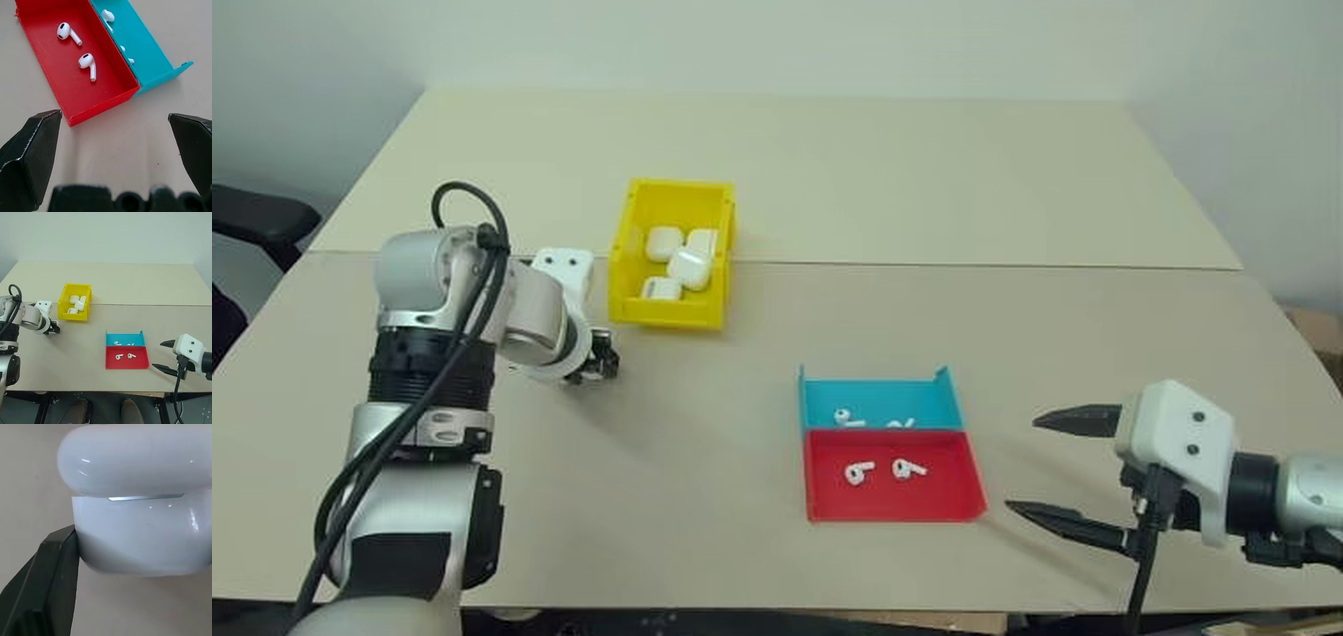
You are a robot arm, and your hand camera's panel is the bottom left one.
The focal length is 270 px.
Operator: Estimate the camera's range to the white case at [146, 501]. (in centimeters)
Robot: 8.2
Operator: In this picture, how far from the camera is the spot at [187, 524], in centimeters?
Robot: 8.2
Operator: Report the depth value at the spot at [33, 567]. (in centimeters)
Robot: 7.2
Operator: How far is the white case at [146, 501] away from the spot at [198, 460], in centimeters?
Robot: 2.0
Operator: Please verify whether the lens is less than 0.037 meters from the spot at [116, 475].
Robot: no
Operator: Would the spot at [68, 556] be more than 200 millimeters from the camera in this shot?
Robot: no
